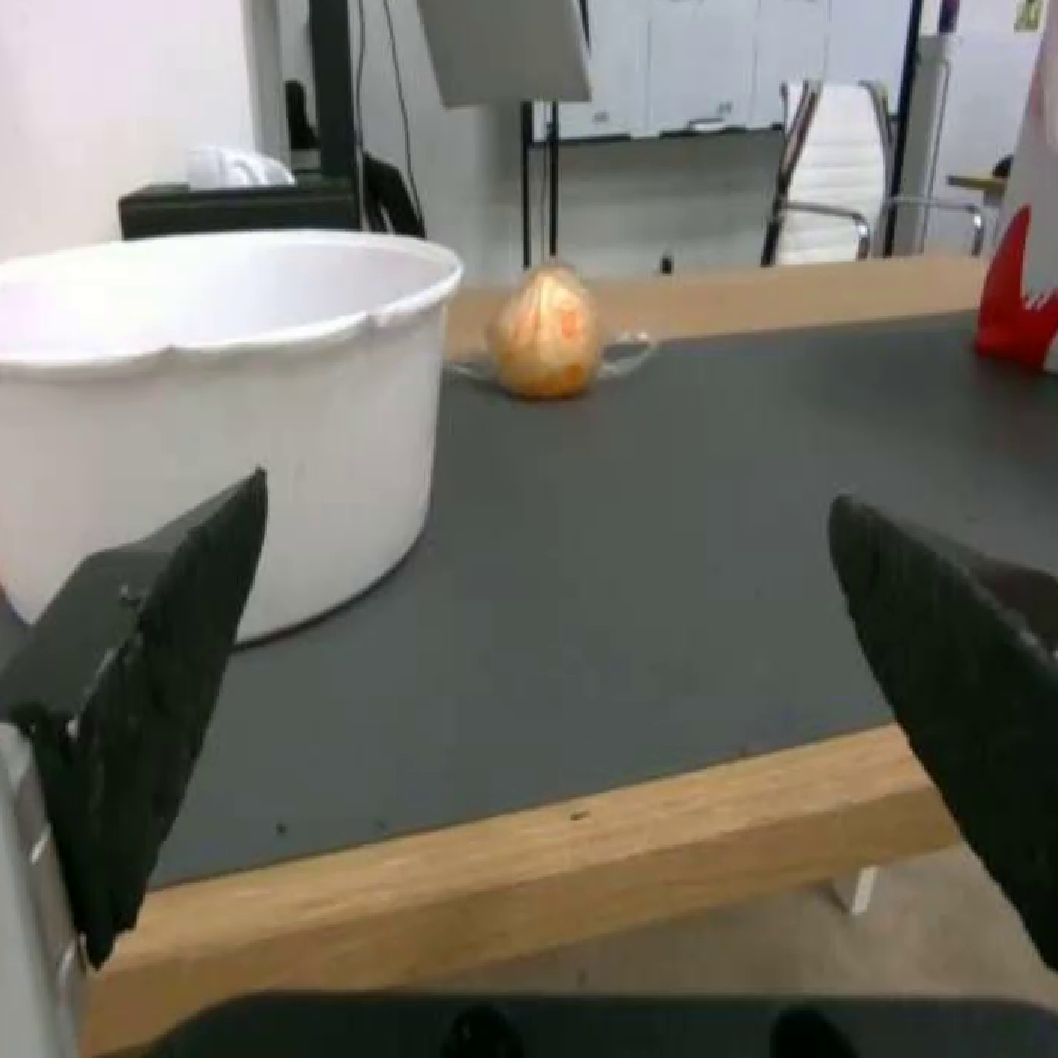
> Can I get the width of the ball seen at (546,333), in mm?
75
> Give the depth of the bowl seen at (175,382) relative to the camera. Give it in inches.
8.8
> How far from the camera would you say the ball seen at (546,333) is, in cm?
47.8
